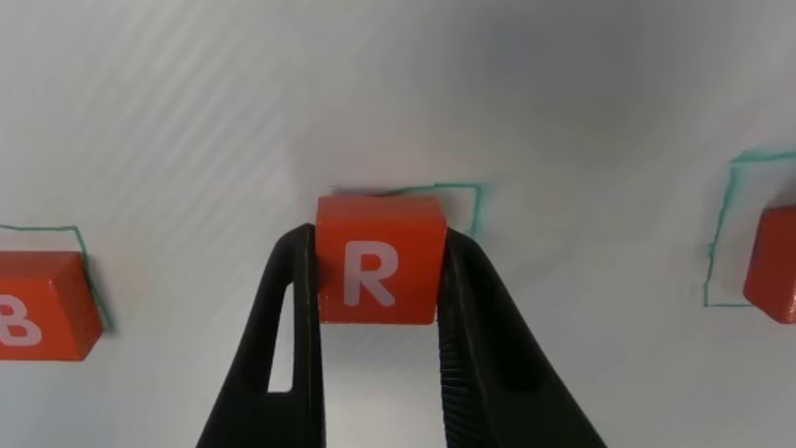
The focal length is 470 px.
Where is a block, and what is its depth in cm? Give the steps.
Location: (22, 294)
Endpoints: (24, 251), (24, 359)
Size in pixels = 359 − 251 = 108 px
True size ≈ 3.1 cm
Distance = focal length × true size / size in pixels = 470 × 3.1 / 108 = 13.5 cm
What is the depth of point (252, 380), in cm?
8.2
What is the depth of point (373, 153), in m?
0.119
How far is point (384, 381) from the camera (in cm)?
15.8
